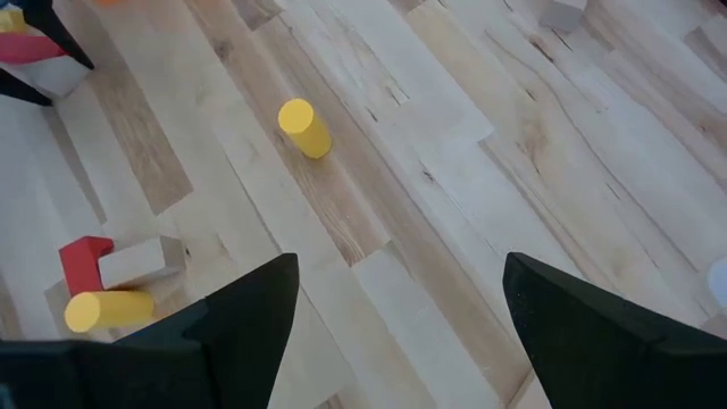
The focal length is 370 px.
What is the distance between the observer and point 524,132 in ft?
1.061

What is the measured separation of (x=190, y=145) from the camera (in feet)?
1.196

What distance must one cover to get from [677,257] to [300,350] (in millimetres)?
313

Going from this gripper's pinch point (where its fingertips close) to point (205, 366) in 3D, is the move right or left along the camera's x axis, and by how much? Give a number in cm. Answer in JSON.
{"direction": "left", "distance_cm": 3.6}

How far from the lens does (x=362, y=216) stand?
32.7cm

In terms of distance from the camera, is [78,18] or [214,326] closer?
[214,326]

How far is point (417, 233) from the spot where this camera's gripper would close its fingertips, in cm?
21.1

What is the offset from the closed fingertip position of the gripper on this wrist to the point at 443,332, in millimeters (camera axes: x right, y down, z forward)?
(52, 82, 189)

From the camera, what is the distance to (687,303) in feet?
0.916

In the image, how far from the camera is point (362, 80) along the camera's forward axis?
355 mm

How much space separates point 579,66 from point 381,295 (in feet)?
0.890

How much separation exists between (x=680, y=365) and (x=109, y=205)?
433 millimetres

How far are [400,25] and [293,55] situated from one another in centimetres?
11.1

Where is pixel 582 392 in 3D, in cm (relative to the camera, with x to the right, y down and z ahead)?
(4.3, 3.7, 7.3)

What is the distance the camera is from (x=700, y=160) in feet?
0.982

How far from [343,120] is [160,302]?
238 mm

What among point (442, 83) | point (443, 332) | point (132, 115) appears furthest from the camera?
point (132, 115)

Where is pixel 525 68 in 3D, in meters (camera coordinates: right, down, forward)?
(0.145, -0.129, 0.335)

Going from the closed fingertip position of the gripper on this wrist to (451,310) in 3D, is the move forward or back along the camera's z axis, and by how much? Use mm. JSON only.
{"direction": "forward", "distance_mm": 192}

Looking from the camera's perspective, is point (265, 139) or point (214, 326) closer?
point (214, 326)

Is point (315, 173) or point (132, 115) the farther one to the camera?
point (132, 115)

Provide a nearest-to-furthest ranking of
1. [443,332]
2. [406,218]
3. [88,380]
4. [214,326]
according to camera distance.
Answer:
[88,380] < [214,326] < [443,332] < [406,218]

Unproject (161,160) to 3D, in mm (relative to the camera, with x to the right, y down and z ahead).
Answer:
(-205, -48, 365)

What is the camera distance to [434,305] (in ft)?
0.997

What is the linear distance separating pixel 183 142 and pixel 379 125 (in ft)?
0.649

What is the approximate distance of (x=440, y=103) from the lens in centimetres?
33.9

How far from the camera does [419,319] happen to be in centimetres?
30.3
